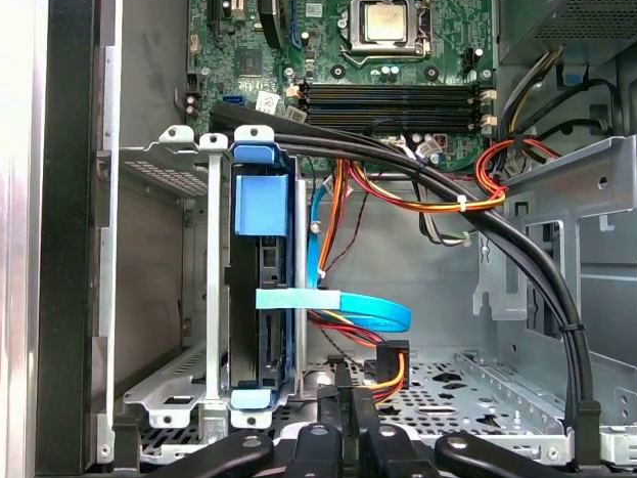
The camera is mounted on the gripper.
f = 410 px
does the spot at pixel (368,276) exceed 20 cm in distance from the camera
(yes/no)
Yes.
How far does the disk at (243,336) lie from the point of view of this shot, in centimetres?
About 18 cm.
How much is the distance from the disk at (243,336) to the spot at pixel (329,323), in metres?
About 0.06 m.
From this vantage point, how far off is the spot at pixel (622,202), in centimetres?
About 18 cm.
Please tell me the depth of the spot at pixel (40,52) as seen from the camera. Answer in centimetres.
About 16 cm.
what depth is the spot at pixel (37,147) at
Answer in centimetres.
About 16 cm.
